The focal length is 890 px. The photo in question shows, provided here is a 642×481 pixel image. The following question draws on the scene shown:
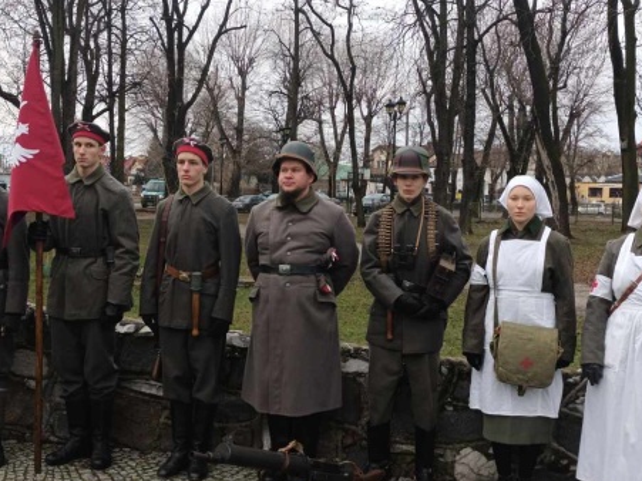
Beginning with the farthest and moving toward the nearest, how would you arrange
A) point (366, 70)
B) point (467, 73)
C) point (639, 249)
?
1. point (366, 70)
2. point (467, 73)
3. point (639, 249)

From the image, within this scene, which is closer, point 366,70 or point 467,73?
point 467,73

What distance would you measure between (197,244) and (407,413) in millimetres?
1541

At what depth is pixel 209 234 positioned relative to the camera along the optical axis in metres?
4.98

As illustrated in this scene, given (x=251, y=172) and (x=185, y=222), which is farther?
(x=251, y=172)

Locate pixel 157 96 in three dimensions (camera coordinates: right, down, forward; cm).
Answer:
(-641, -563, 3496)

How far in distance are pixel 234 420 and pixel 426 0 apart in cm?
1542

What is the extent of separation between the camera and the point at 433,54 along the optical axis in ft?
79.1

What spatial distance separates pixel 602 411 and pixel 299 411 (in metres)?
1.54

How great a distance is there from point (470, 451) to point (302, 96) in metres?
36.7

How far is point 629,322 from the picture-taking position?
14.5 feet

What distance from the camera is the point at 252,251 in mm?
4879

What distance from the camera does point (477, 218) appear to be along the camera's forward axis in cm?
4093

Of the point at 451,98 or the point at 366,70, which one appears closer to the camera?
the point at 451,98

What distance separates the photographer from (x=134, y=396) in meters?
5.46

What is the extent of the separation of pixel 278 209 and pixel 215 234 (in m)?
0.43

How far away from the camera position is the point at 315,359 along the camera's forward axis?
4.64 meters

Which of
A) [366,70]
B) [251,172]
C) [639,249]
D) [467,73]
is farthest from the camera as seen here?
[251,172]

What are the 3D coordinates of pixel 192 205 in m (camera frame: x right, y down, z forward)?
(-0.72, -0.19, 5.02)

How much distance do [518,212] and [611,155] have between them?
7405cm

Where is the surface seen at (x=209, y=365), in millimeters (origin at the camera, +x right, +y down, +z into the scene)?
(-626, 702, 4960)

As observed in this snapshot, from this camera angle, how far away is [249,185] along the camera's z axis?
74.2 m

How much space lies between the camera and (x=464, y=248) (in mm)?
4771
